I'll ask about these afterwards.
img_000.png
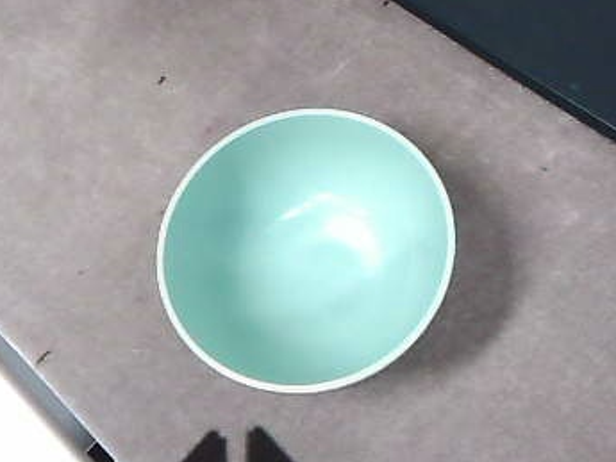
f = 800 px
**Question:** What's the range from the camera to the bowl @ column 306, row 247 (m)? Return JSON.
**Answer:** {"result_m": 0.378}

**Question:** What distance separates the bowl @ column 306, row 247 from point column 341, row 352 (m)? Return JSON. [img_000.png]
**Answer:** {"result_m": 0.056}

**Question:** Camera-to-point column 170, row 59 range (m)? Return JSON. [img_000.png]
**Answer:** {"result_m": 0.432}

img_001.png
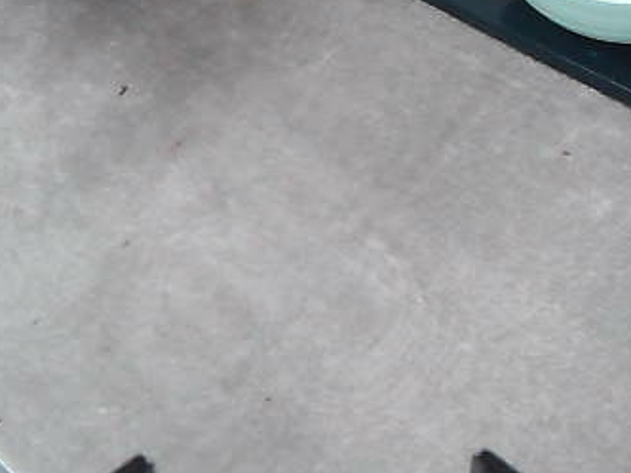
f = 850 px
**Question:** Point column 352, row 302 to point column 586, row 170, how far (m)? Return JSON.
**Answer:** {"result_m": 0.099}

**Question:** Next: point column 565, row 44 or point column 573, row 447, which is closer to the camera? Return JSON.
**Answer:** {"result": "point column 573, row 447"}

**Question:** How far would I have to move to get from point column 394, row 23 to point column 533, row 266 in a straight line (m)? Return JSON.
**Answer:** {"result_m": 0.125}

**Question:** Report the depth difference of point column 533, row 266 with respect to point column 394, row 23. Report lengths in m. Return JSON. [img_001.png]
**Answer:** {"result_m": -0.058}

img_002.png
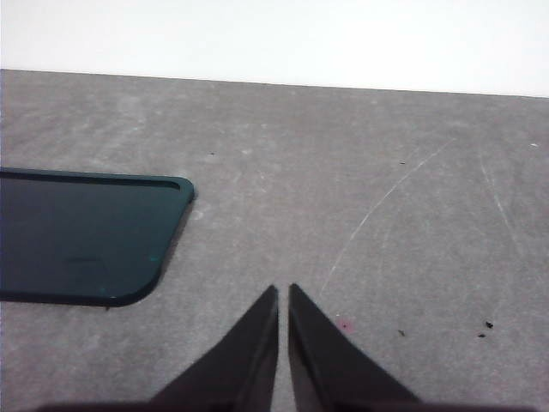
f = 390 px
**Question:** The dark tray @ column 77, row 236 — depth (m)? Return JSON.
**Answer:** {"result_m": 0.315}

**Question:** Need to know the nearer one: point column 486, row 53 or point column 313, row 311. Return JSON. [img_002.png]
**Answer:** {"result": "point column 313, row 311"}

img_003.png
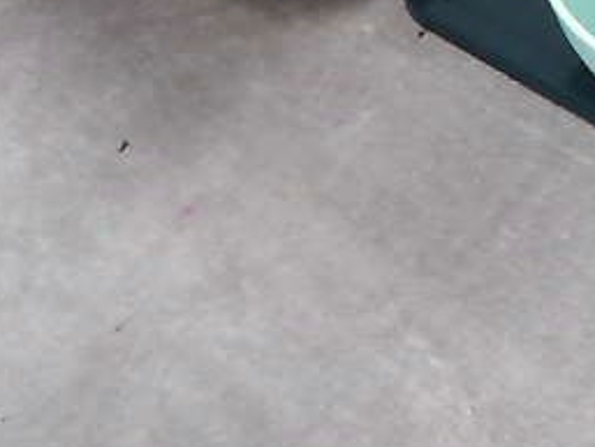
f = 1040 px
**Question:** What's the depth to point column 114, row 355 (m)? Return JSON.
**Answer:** {"result_m": 0.365}

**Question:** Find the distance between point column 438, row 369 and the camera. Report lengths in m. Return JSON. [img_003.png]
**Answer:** {"result_m": 0.328}

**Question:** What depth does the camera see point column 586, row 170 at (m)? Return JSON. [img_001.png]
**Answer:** {"result_m": 0.318}

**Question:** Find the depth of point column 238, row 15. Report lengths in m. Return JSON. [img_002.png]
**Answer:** {"result_m": 0.620}

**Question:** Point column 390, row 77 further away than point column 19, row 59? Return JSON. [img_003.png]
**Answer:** {"result": false}

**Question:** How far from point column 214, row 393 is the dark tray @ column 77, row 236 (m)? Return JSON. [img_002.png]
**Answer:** {"result_m": 0.290}

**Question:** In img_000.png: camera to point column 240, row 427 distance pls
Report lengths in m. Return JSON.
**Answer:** {"result_m": 0.356}

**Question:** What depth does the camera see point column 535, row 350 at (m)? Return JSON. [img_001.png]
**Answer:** {"result_m": 0.297}

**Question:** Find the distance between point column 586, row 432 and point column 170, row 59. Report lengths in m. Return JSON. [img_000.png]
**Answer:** {"result_m": 0.272}

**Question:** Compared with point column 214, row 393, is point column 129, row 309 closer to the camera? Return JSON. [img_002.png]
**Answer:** {"result": false}

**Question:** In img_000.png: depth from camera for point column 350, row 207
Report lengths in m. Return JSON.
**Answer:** {"result_m": 0.379}

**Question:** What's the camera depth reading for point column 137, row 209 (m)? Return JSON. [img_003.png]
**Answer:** {"result_m": 0.393}

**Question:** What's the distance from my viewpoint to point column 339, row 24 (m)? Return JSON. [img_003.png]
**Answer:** {"result_m": 0.407}

